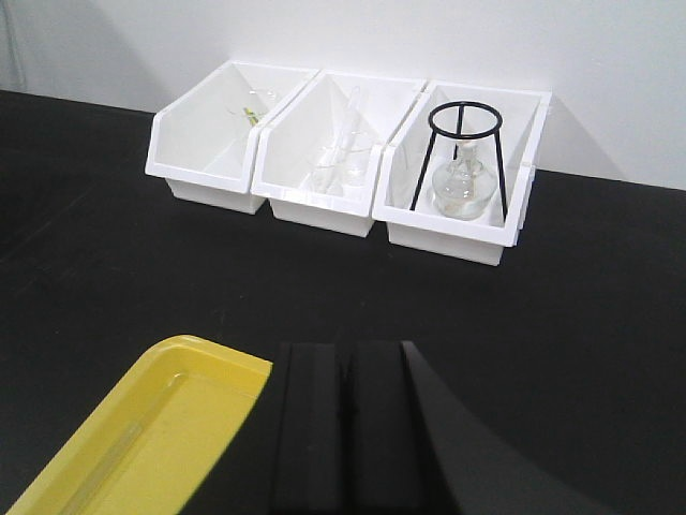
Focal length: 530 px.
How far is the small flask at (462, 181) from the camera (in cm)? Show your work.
Actual size ≈ 7.5 cm
Endpoints: (443, 164), (487, 203)
Size in the image = sqrt((487 - 443)^2 + (203 - 164)^2) = 59 px
Depth = focal length * actual size / size in the image = 530 * 7.5 / 59 = 67.4 cm
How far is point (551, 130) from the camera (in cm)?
69.7
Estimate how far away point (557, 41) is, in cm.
62.6
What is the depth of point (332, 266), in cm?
61.9
